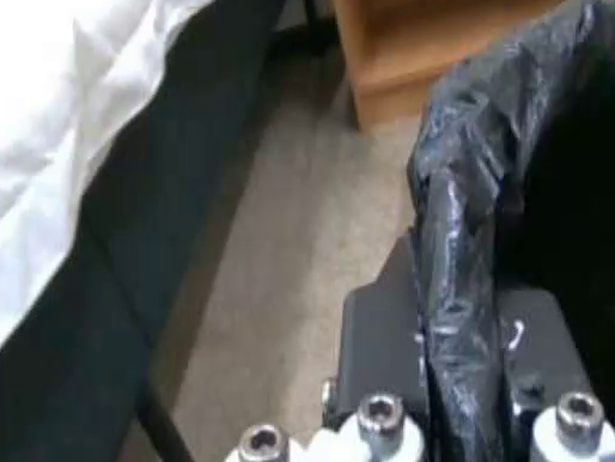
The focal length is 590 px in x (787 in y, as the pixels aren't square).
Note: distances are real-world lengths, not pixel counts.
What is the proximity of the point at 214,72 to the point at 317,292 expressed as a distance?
0.26 meters

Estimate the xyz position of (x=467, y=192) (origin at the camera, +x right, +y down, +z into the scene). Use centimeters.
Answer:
(3.4, -0.6, 12.2)

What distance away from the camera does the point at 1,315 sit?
0.32 m

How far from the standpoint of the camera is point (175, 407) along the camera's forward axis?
30.57 inches

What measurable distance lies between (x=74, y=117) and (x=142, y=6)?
0.13 meters

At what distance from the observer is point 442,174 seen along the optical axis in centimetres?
12.5

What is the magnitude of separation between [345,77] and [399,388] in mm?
1196

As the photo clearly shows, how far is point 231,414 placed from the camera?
2.411 feet

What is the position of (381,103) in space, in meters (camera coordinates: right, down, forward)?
(0.138, -0.176, 1.075)

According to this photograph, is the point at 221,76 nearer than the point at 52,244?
No

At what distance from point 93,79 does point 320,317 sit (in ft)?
1.48

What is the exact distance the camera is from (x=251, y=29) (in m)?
0.88

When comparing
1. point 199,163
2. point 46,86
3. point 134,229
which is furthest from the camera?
point 199,163

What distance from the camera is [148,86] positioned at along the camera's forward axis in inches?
18.91

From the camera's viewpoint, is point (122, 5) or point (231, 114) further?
point (231, 114)

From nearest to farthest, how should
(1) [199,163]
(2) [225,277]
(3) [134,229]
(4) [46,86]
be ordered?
1. (4) [46,86]
2. (3) [134,229]
3. (1) [199,163]
4. (2) [225,277]

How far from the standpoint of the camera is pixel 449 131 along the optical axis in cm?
13.5

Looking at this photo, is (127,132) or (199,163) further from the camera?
(199,163)

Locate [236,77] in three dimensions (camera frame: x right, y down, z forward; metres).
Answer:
(-0.089, -0.151, 0.795)

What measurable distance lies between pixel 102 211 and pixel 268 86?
2.985 ft

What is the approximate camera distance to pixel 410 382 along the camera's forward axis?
102 mm

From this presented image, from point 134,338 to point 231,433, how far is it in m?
0.24

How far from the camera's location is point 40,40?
351 millimetres
